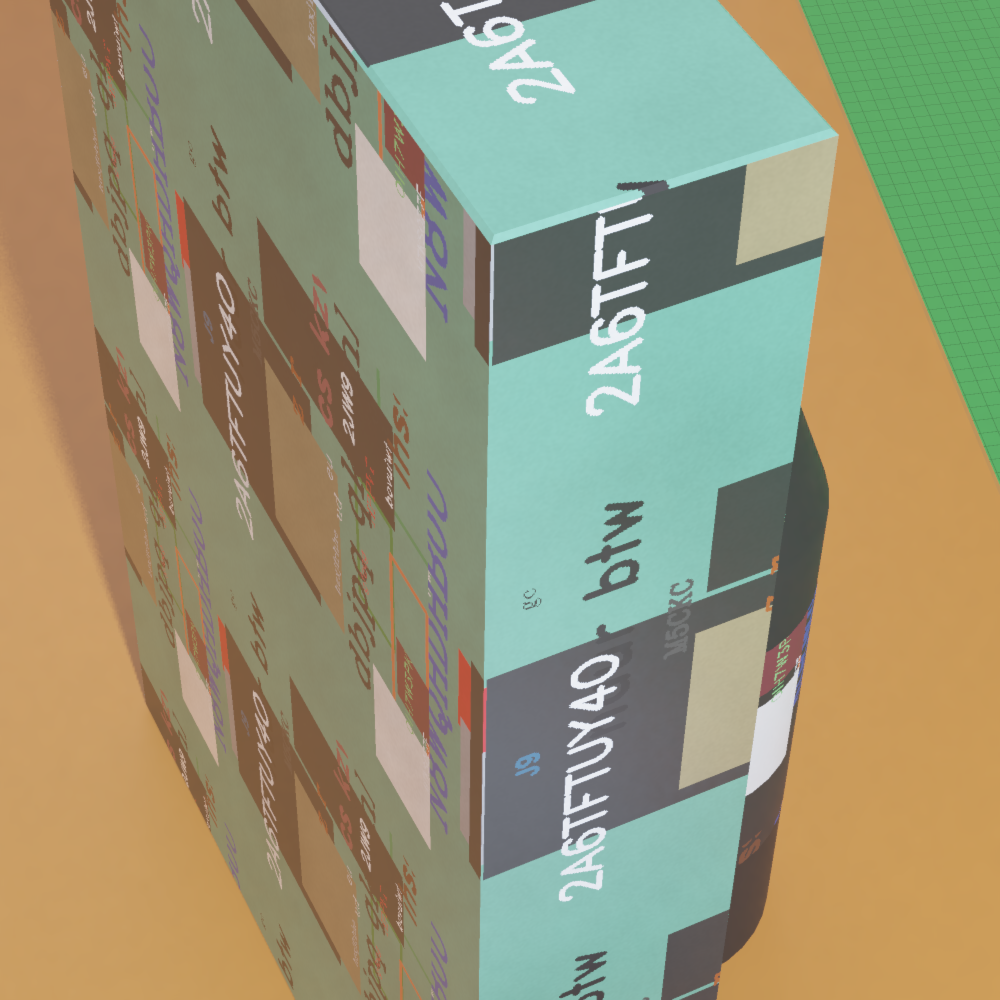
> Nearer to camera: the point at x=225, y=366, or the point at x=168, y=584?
the point at x=225, y=366
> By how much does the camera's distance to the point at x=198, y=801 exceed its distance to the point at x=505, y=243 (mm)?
316 millimetres
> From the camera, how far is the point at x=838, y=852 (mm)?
632 millimetres
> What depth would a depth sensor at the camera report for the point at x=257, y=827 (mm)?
576 millimetres
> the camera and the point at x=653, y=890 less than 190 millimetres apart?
nope
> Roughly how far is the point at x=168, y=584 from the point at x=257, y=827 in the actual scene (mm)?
57 millimetres
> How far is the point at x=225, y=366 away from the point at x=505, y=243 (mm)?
154 millimetres
